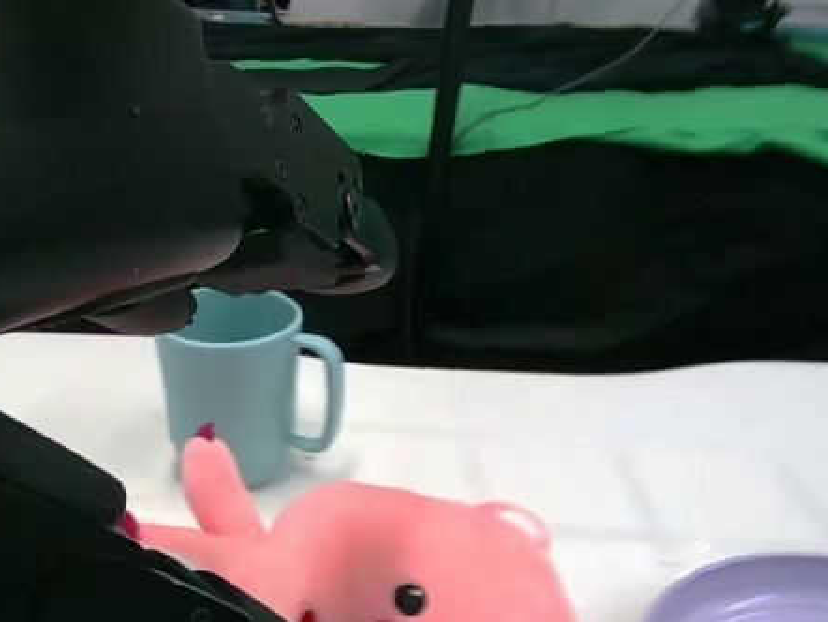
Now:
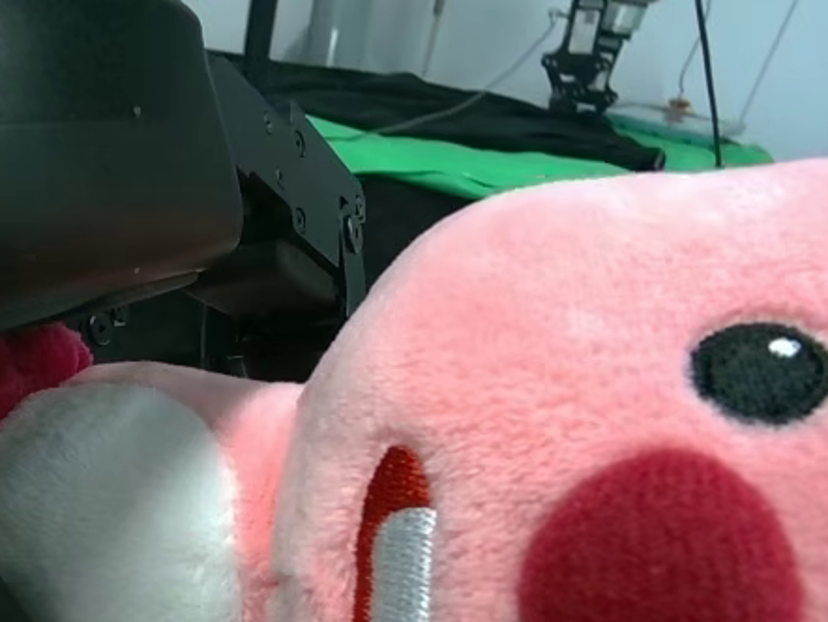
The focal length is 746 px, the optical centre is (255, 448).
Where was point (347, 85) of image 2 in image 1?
[506, 47]
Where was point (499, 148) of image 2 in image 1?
[676, 89]
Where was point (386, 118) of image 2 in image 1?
[558, 78]
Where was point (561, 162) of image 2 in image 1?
[748, 95]
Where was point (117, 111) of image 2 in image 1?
on the gripper
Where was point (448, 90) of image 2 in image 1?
[607, 35]
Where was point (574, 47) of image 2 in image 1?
out of view
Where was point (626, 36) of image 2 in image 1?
out of view
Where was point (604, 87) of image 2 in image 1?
[775, 0]
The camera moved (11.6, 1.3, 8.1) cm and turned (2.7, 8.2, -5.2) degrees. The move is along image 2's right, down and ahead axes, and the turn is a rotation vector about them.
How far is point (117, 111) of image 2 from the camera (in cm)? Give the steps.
Match in image 1: it moves with the camera, so can't triangulate
Depth ≈ 6.9 cm
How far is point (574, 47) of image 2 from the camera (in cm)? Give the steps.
Match in image 1: out of view, so can't triangulate
Depth ≈ 100.3 cm
